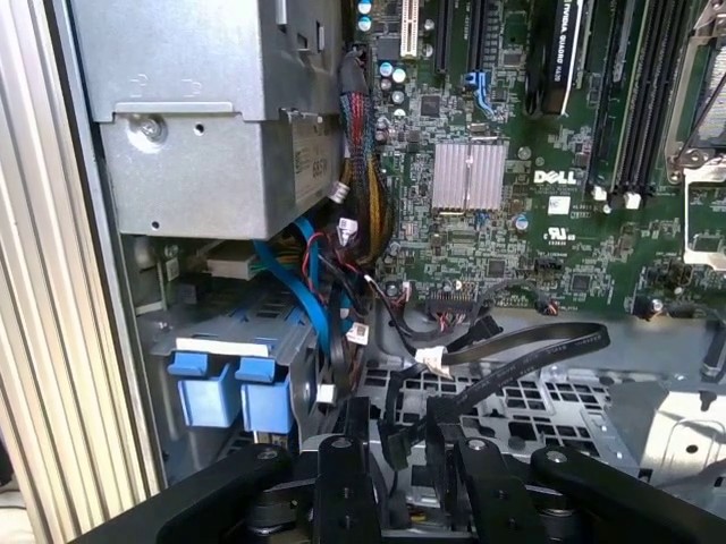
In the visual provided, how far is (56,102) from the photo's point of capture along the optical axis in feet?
0.52

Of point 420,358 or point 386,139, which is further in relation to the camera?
point 386,139

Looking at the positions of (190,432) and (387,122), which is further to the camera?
(387,122)

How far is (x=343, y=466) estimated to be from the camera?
101mm

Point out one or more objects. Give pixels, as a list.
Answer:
- flat black cable (534, 356)

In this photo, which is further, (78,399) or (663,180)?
(78,399)

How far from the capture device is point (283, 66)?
0.17m

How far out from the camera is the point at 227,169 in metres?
0.16

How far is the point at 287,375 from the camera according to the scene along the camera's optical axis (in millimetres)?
209

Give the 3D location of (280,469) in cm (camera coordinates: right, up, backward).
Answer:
(-2.0, -4.6, -10.6)

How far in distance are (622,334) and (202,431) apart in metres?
0.30

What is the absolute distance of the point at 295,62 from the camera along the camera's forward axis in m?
0.18

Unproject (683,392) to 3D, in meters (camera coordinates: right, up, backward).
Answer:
(0.171, -0.062, -0.237)

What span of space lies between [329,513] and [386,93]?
0.834 ft

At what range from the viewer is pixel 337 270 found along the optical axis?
241 millimetres

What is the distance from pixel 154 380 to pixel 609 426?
0.904 feet

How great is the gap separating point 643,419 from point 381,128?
234 millimetres

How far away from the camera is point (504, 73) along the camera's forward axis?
0.27m
